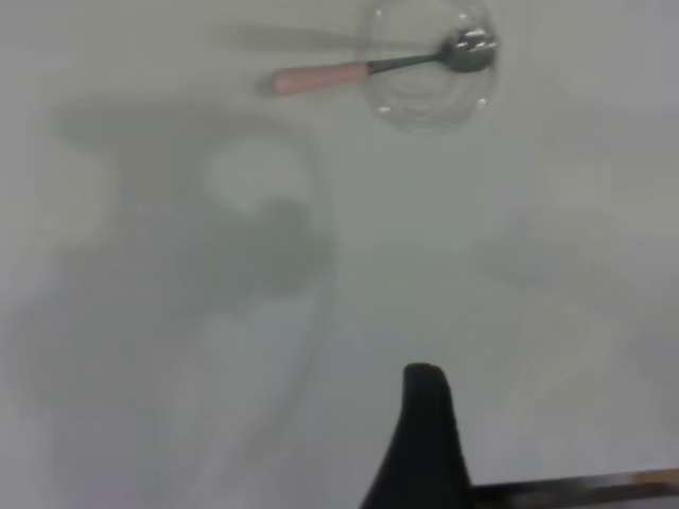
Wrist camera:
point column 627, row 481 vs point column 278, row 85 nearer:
point column 278, row 85
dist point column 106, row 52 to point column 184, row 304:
15 cm
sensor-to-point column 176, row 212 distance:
39 cm
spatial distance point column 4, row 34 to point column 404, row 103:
23 cm
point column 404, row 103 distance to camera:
41 cm
